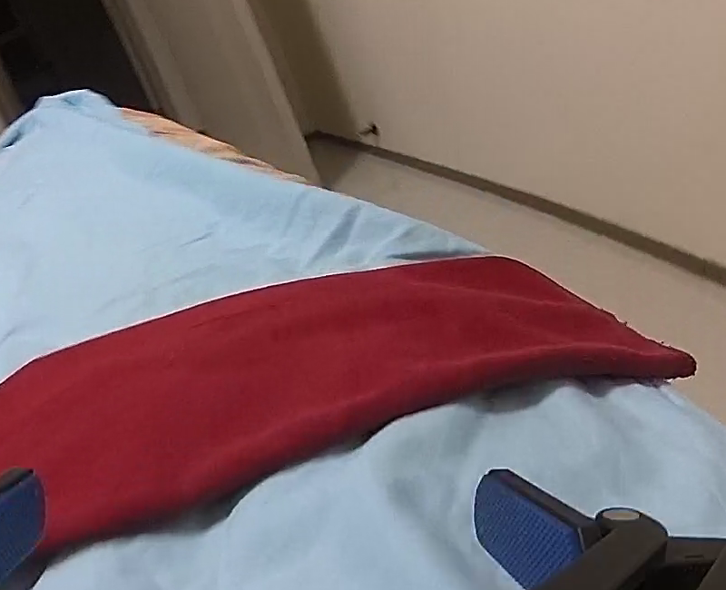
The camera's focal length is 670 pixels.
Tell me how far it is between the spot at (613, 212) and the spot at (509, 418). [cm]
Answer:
roughly 149 centimeters
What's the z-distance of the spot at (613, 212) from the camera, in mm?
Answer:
roughly 1588 millimeters
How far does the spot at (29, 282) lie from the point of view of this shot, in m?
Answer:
roughly 0.49 meters
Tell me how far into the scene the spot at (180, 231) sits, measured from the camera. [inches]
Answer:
roughly 18 inches
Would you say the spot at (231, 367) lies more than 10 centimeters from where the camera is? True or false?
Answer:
true
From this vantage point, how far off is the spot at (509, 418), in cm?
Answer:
roughly 24 centimeters
